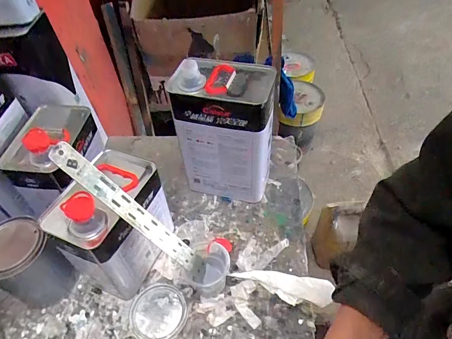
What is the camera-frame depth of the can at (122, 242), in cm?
54.5
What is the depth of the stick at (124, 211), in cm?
48.4
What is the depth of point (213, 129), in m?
0.59
